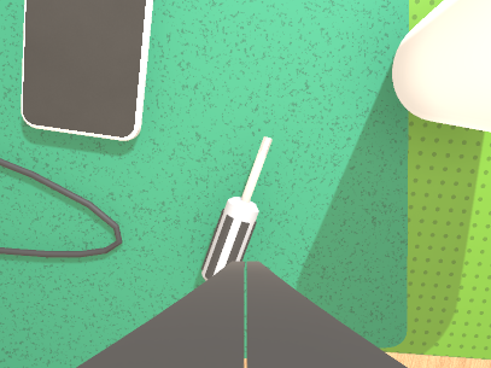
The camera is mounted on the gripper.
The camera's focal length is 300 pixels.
Question: What is the two-direction offset between the gripper axis and the phone in centimeters? Return JSON. Count right and down as positive.
Answer: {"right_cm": -9.2, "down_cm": -10.9}

Question: Quick sanity check: is the screwdriver closer than 4 cm to the end effector tips? Return JSON.
Answer: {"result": false}

Question: How much space is there between your fingertips and the cup in centimeters? Return JSON.
Answer: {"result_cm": 11.8}

Question: If I wanted my jaws lined up with the point at (294, 251), how far would I slide sideways in centimeters? Return JSON. Count right as positive.
Answer: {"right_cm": 3.3}

Question: To grab the point at (105, 177), do I steer left or right? Return JSON.
Answer: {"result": "left"}

Question: I'd like the distance from the camera to the phone. [centimeters] Return JSON.
Answer: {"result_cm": 17.1}

Question: How far ahead along the tool axis is the point at (105, 177) from the TCP in centimeters? Return JSON.
Answer: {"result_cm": 7.5}

Question: Range to the point at (294, 251) in centimeters? Return JSON.
Answer: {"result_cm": 20.0}

